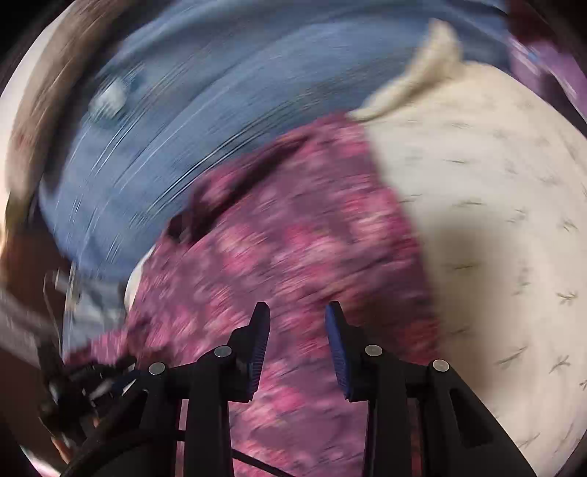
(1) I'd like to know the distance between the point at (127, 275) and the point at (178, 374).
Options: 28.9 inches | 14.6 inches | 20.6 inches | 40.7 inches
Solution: 20.6 inches
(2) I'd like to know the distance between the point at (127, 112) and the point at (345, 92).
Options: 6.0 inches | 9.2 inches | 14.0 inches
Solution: 14.0 inches
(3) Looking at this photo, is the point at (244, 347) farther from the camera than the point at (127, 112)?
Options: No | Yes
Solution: No
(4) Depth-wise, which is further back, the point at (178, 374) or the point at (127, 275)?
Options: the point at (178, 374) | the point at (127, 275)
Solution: the point at (127, 275)
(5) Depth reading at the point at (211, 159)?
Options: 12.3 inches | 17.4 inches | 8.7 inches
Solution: 12.3 inches
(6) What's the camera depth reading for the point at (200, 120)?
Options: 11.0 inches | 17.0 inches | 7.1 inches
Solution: 11.0 inches
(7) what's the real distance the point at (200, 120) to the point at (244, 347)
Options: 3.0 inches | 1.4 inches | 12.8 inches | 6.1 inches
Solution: 12.8 inches
